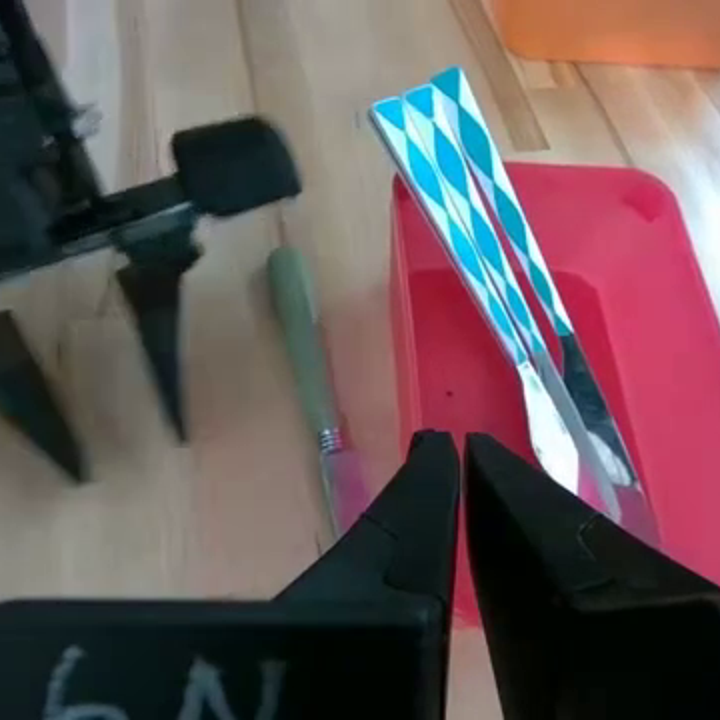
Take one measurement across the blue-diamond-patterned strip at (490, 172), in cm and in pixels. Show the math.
True size ≈ 12.0 cm
Edge pixels: (444, 70), (564, 334)
Size in the image = √((564 - 444)² + (334 - 70)²) = 290 px
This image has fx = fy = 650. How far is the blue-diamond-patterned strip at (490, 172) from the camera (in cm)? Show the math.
Depth = focal length × true size / size in the image = 650 × 12.0 / 290 = 26.9 cm
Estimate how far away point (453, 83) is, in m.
0.268
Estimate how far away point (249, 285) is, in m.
0.307
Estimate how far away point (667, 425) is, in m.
0.281
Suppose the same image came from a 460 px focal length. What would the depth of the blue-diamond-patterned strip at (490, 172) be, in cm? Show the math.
Depth = focal length × true size / size in the image = 460 × 12.0 / 290 = 19.0 cm
